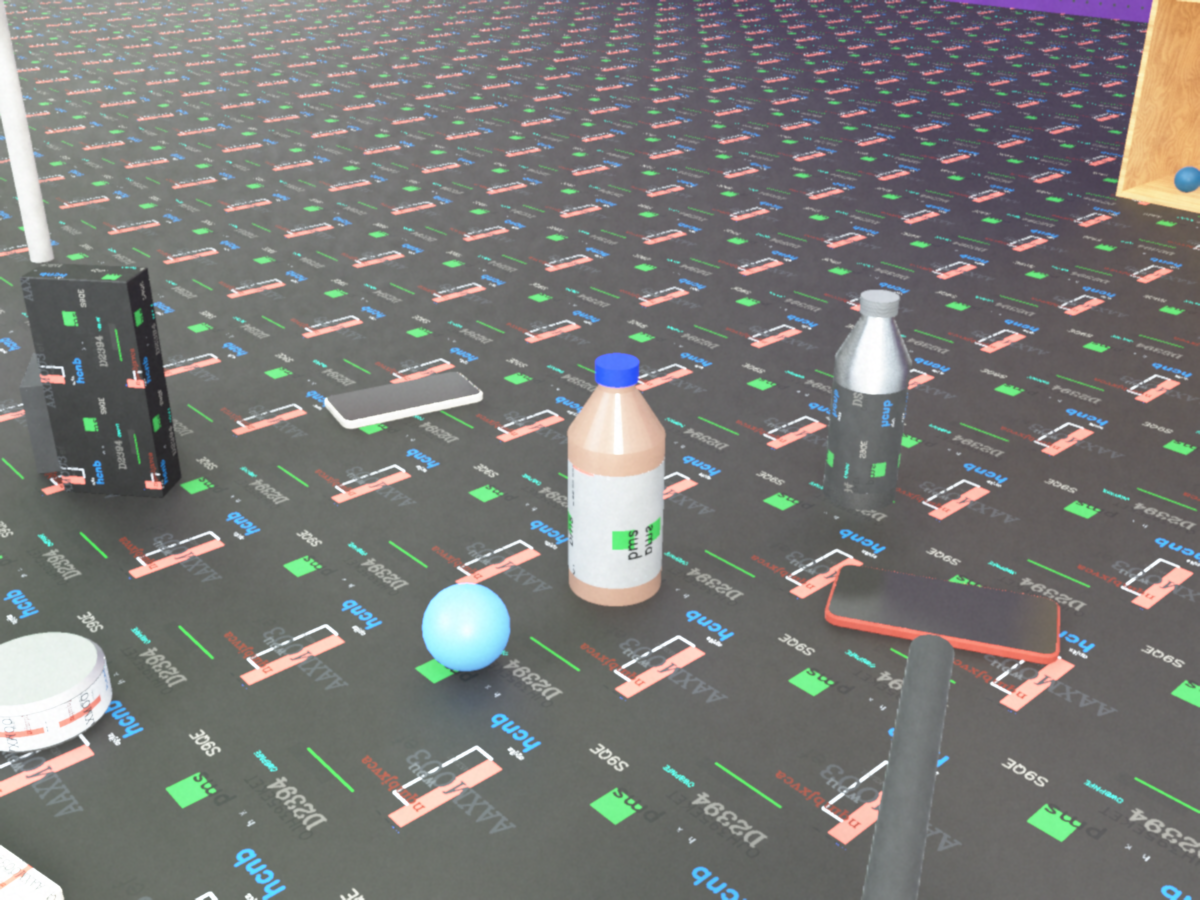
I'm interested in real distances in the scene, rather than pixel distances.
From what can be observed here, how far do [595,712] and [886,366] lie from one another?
0.375 meters

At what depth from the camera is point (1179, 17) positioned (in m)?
1.870

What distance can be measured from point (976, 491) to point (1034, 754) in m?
0.344

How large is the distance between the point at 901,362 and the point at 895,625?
227 millimetres

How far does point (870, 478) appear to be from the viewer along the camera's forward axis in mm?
1025

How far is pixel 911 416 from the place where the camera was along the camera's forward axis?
3.952 feet

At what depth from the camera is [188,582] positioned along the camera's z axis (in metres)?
0.934

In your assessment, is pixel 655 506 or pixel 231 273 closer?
pixel 655 506

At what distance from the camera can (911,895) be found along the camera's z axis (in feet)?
1.681

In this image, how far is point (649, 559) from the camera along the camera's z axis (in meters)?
0.902

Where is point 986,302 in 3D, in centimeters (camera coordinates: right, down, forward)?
(46.3, -17.7, 149.8)

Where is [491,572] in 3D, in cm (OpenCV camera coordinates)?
(-8.2, 9.3, 94.8)

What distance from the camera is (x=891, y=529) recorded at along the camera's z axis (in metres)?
1.009

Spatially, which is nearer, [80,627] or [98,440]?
[80,627]

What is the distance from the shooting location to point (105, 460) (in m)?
1.042

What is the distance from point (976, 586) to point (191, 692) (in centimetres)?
55.5

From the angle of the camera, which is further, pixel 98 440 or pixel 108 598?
pixel 98 440
